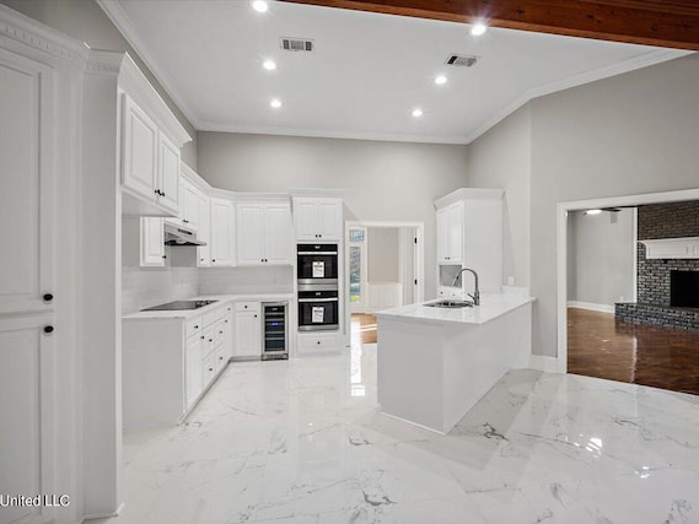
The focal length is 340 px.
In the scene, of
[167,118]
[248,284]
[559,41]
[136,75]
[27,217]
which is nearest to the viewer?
[27,217]

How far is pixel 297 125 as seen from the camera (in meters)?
5.31

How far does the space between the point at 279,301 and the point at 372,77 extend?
3116mm

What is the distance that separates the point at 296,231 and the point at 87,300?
322 cm

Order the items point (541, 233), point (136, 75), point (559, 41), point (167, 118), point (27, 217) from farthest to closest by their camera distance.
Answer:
point (541, 233), point (559, 41), point (167, 118), point (136, 75), point (27, 217)

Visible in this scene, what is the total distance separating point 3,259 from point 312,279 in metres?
3.56

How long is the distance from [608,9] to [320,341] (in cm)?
471

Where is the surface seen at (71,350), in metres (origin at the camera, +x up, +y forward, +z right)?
(-0.46, 1.77, -1.43)

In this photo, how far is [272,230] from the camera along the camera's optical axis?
5.12m

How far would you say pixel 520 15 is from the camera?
8.64 feet

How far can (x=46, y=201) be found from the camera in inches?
66.3

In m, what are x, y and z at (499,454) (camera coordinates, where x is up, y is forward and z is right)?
(-1.35, 2.35, 1.05)

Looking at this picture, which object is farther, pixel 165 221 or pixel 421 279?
pixel 421 279

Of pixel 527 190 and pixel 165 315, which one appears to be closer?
pixel 165 315

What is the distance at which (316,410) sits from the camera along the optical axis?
10.3ft

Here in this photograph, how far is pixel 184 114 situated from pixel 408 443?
16.2ft

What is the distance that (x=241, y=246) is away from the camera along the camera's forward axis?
5.07 metres

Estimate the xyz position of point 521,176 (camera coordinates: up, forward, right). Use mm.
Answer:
(1155, 4496, 2313)

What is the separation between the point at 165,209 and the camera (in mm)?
2668

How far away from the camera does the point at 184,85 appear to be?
13.6ft

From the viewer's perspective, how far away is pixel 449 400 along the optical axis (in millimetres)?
2686

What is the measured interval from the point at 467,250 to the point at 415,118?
215 centimetres
